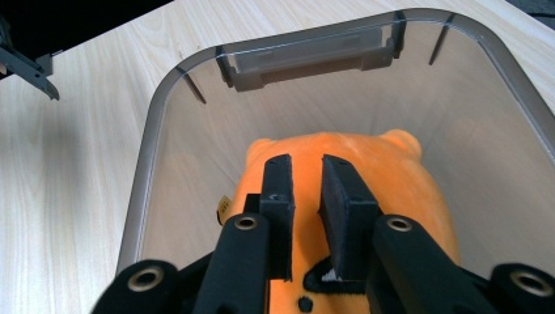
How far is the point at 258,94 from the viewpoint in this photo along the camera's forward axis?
0.174 metres

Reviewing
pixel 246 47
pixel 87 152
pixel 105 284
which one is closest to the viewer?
pixel 246 47

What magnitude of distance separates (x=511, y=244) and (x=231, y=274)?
22.8 centimetres

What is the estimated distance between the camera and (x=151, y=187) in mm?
121

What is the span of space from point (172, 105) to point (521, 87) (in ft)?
0.506

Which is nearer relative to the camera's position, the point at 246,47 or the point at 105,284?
the point at 246,47

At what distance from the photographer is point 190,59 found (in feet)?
0.499

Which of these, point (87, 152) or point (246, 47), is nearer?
point (246, 47)

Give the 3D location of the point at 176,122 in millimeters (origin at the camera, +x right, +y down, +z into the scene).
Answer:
(-52, -19, 148)

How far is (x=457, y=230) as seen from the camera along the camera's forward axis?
0.207m

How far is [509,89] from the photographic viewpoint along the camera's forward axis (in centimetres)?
11.3

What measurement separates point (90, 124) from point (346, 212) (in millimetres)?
346

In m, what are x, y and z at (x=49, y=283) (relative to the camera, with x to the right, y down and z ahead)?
(-0.198, 0.109, 0.245)

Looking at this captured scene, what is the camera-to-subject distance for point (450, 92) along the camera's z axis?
0.151m

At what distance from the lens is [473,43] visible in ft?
0.422

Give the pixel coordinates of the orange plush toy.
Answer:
(393, 177)

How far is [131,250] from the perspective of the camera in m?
0.104

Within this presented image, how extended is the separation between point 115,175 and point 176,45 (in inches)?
7.23
